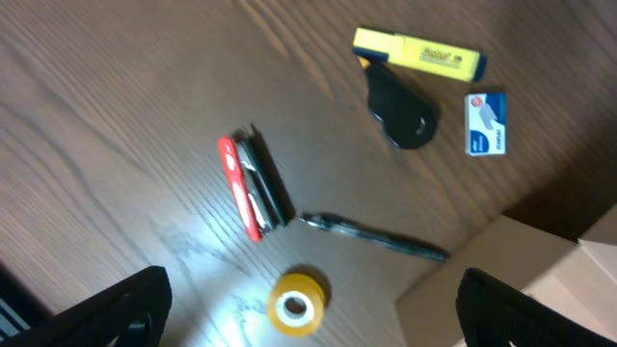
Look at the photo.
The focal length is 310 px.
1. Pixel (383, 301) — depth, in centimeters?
30.8
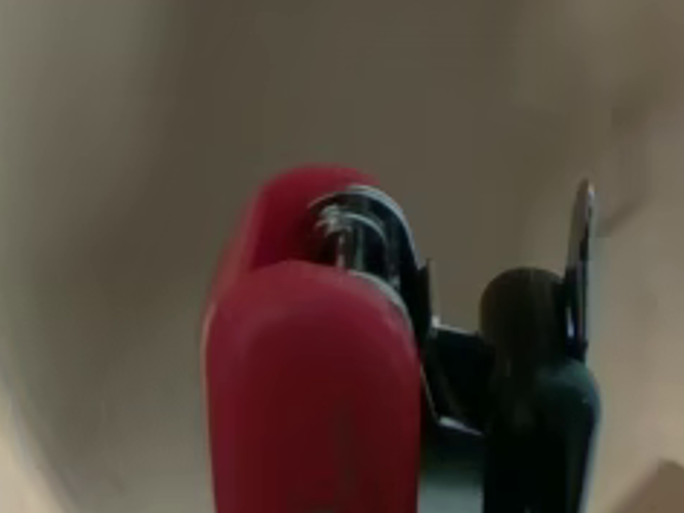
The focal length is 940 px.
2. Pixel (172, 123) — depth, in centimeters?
23.1
